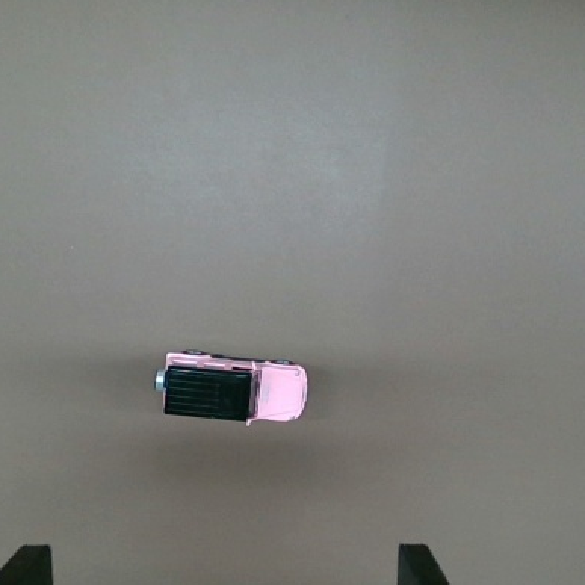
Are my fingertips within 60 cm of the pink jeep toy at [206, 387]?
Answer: yes
